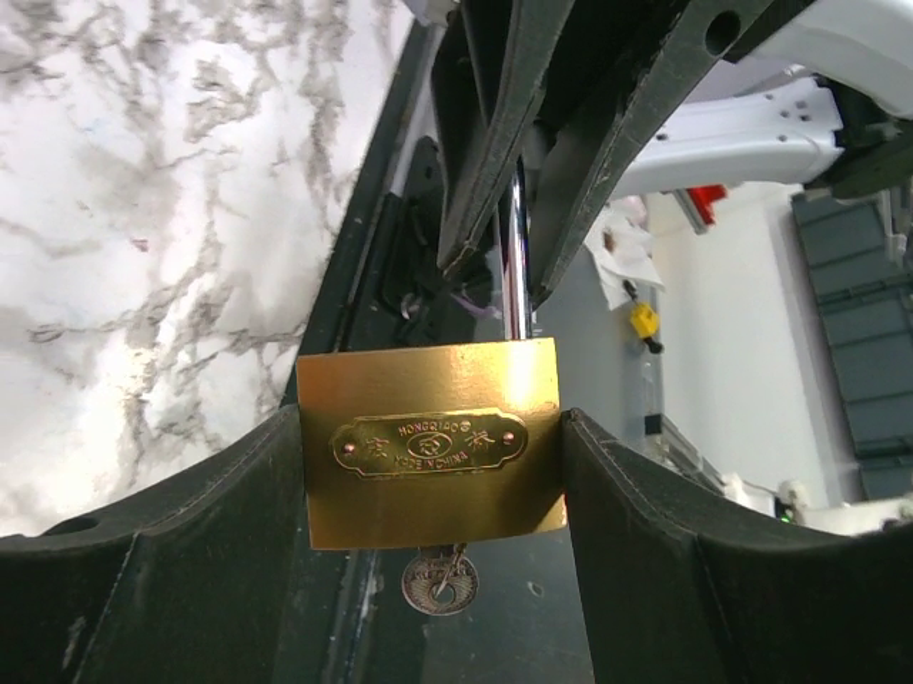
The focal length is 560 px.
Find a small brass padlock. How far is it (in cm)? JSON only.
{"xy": [432, 441], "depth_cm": 13.7}
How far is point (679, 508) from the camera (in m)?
0.08
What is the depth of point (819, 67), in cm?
30.8
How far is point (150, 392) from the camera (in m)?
0.28
